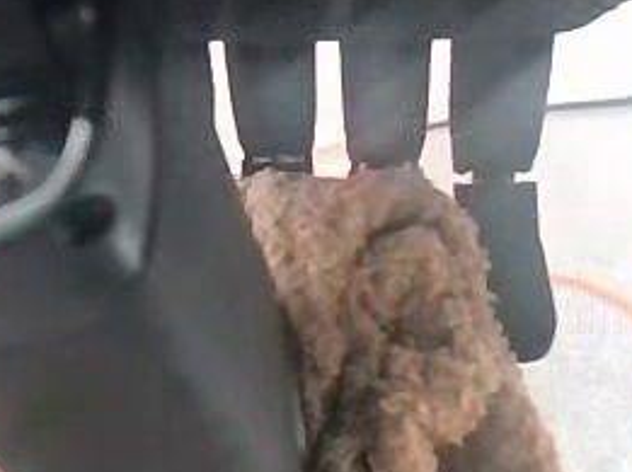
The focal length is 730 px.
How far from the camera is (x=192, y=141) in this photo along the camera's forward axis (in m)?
0.057

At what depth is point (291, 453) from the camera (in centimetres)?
8.0

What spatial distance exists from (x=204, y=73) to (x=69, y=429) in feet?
0.107

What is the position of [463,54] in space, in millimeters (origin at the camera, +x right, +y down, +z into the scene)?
(19, -24, 95)

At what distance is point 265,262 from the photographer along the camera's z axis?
0.250 ft

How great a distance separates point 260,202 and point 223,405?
0.046 m

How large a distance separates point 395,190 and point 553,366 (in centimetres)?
8.4

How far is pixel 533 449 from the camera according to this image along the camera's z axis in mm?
100

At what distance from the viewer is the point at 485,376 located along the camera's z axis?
0.314ft

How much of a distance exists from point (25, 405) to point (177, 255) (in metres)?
0.018

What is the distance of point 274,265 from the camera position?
9.7 cm

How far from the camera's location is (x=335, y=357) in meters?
0.093

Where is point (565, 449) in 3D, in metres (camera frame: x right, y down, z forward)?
(0.051, 0.044, 0.150)

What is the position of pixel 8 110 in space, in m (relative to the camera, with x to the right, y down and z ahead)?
(-0.021, -0.008, 0.049)

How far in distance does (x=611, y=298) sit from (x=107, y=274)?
154mm

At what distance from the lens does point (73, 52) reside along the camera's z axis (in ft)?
0.157

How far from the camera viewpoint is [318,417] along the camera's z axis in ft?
0.300
